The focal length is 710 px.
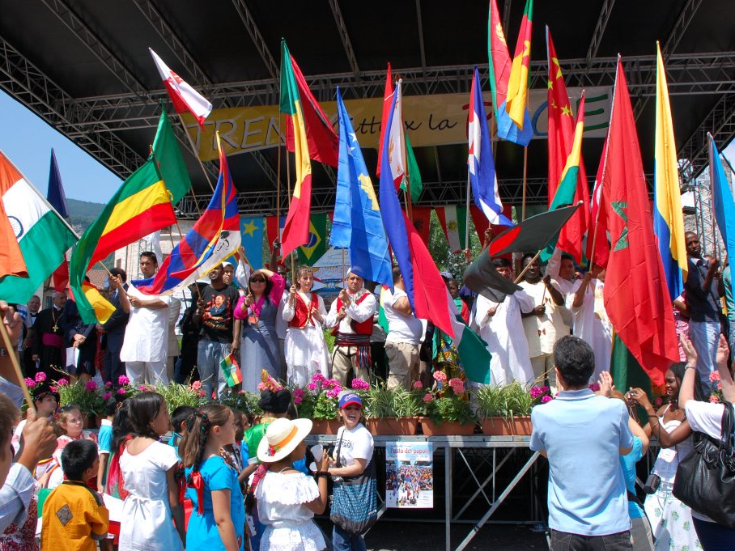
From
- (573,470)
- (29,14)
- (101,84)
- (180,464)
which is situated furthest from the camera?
(101,84)

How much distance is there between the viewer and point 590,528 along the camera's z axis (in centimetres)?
311

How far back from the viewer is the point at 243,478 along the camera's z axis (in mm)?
4378

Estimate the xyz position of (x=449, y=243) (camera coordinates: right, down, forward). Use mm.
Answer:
(1886, -744, 16351)

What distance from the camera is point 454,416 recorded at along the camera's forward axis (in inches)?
235

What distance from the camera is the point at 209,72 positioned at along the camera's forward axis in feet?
42.6

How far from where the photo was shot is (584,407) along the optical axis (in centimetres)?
323

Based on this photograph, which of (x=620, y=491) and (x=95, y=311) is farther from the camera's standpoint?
(x=95, y=311)

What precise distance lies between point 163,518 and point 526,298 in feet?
14.8

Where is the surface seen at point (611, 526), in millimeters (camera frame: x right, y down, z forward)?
(1065, 1095, 3116)

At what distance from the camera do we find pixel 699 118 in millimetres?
14367

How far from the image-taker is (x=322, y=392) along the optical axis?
20.8ft

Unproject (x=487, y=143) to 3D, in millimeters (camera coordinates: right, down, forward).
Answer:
(1262, -1386, 7484)

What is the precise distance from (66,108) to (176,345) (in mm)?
7671

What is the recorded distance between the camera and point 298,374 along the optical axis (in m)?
7.25

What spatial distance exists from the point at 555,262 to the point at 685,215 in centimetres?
1296

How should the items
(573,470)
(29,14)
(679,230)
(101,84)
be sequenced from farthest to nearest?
(101,84) → (29,14) → (679,230) → (573,470)

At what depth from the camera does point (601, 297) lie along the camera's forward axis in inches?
287

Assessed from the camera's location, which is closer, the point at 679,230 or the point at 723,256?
the point at 679,230

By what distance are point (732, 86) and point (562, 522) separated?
11.8 meters

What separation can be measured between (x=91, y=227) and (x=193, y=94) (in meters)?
2.27

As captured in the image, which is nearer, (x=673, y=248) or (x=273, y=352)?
(x=673, y=248)

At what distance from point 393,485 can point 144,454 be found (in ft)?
7.85
